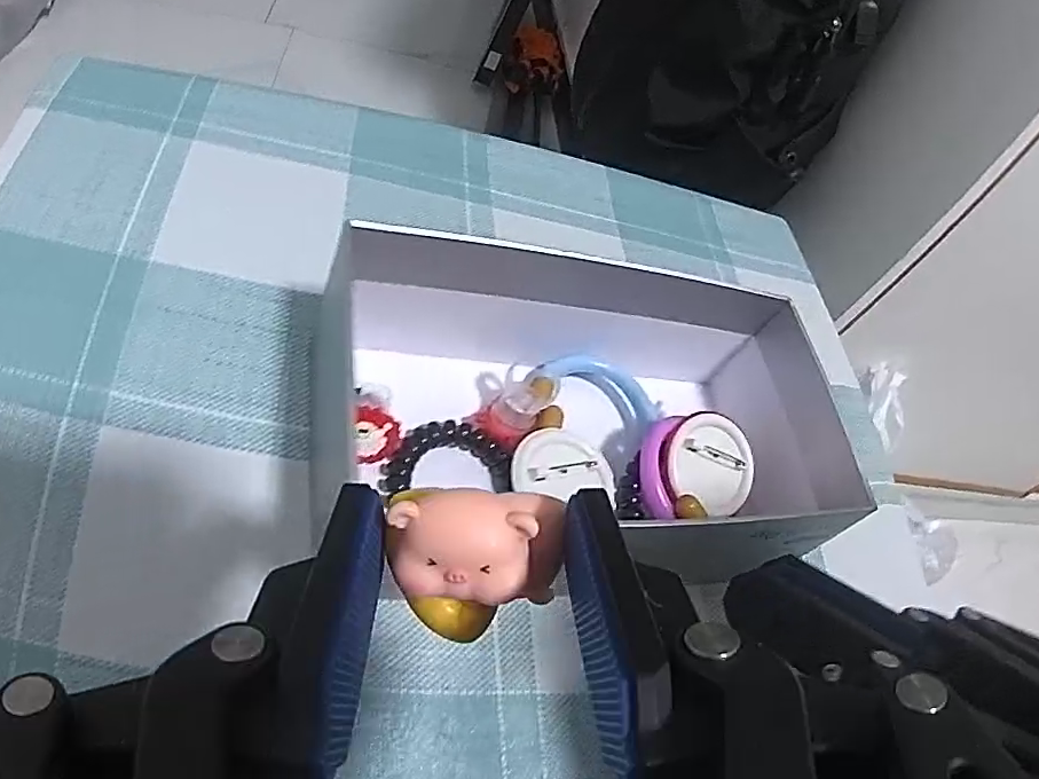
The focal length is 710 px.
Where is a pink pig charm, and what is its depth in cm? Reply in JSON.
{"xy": [480, 547], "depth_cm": 10.7}
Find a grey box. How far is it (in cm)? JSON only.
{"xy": [416, 314], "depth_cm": 24.1}
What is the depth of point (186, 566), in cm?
18.7
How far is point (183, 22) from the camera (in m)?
1.024
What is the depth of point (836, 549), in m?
0.275
